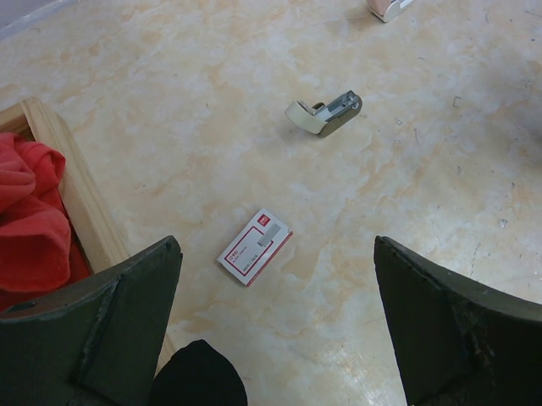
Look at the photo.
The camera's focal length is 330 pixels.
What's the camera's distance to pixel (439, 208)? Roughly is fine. ~13 inches
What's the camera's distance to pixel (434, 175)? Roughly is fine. ~13 inches
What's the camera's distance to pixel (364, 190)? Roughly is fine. ~13 inches
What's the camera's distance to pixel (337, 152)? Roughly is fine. ~14 inches
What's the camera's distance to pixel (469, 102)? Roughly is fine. ~14 inches
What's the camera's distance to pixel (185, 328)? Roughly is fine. ~12 inches
